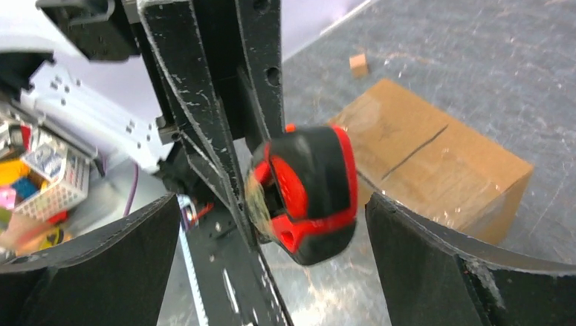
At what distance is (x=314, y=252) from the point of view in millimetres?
87

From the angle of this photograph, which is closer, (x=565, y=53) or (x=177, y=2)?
(x=177, y=2)

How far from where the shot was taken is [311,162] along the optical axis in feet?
0.253

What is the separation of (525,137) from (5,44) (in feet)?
2.109

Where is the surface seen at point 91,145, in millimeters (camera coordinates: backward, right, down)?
(-793, -501, -43)

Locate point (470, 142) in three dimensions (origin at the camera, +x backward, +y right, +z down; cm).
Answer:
(-31.9, 17.8, -2.0)

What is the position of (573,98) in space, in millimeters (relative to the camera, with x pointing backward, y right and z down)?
(-469, 406, -92)

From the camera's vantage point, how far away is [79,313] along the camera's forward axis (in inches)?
2.74

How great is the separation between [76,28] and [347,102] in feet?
1.545

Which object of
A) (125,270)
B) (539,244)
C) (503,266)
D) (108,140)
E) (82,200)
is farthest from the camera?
(82,200)

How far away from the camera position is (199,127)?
148mm

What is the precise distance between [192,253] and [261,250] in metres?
0.130

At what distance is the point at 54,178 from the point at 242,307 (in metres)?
0.561

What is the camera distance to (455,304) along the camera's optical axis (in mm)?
75

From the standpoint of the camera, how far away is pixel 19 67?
0.379 m

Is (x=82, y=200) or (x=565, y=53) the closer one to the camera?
(x=565, y=53)

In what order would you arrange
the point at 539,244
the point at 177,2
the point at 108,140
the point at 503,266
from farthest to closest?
the point at 108,140, the point at 539,244, the point at 177,2, the point at 503,266

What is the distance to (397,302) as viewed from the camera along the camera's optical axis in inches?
4.40

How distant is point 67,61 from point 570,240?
0.872 metres

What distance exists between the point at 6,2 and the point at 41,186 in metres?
0.625

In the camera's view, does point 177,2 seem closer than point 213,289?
Yes

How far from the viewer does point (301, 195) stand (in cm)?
8.5

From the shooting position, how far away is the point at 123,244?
0.294ft
